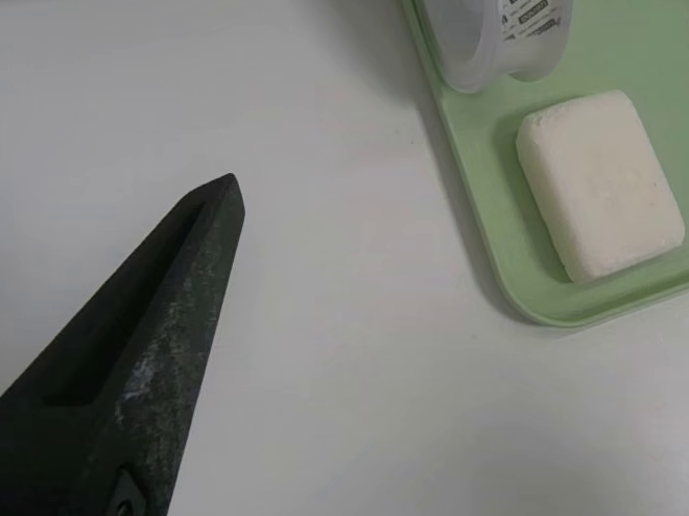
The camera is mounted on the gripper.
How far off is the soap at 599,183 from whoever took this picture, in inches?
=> Close to 12 inches.
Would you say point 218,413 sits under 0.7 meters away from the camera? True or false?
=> True.
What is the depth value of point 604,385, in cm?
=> The depth is 32 centimeters.
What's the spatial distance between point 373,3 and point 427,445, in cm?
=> Somewhere around 22 centimeters.
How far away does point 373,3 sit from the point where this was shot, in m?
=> Depth: 0.34 meters.
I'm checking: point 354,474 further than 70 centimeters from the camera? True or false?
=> False.
